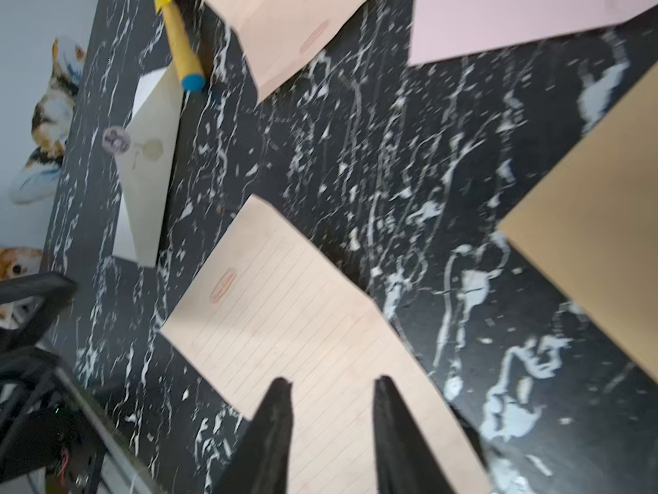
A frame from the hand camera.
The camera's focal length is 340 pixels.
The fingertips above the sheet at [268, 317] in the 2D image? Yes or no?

no

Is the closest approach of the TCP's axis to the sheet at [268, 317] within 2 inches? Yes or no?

no

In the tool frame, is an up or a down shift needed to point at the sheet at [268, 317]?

down

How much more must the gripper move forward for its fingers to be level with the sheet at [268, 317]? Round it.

around 0.13 metres

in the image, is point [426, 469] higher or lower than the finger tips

lower

